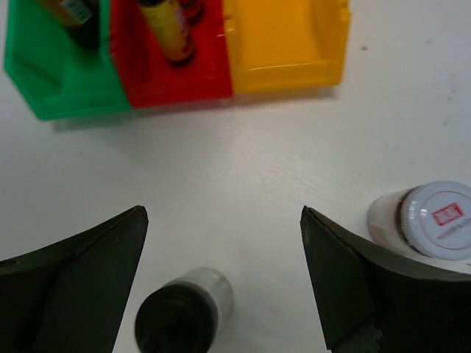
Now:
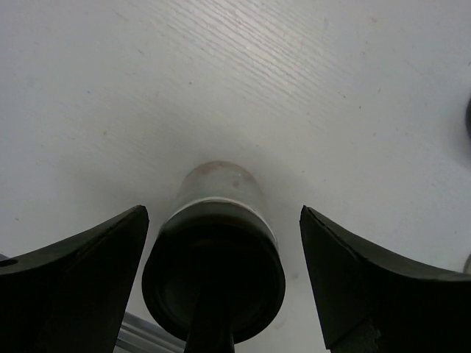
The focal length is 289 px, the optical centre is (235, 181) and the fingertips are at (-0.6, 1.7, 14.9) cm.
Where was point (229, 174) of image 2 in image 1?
[213, 276]
